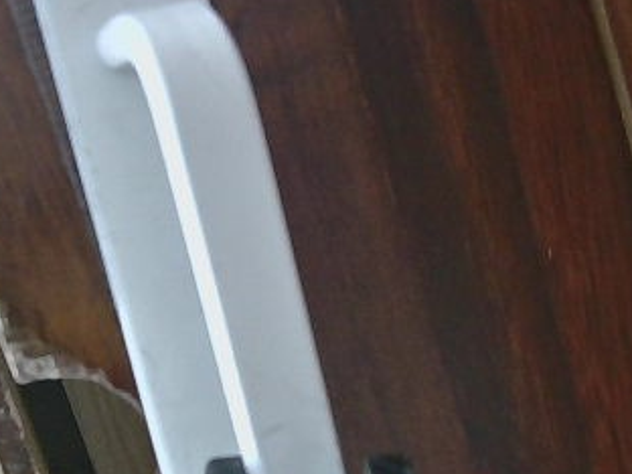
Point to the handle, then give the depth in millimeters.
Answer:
(211, 250), 133 millimeters

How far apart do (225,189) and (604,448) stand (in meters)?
0.176

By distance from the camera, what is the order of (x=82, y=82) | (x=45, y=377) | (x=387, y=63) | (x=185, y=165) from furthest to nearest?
(x=387, y=63) > (x=45, y=377) > (x=82, y=82) > (x=185, y=165)

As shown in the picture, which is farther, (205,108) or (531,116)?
(531,116)

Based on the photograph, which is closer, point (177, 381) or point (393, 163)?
point (177, 381)

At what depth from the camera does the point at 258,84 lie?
0.237m

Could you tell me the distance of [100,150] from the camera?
155 mm

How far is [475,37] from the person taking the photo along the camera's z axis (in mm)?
254

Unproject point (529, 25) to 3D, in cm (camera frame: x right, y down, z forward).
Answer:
(5.6, -5.6, 25.8)

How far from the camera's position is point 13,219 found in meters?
0.219

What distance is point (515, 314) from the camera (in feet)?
0.851

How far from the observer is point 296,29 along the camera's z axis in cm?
23.9

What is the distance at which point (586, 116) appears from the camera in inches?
10.39

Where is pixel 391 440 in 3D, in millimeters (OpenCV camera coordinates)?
(20, 53, 249)

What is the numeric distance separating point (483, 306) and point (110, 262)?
5.02 inches

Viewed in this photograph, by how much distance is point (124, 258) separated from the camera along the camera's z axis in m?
0.157

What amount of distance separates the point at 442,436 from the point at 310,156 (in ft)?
0.270

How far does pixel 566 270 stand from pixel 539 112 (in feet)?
0.142
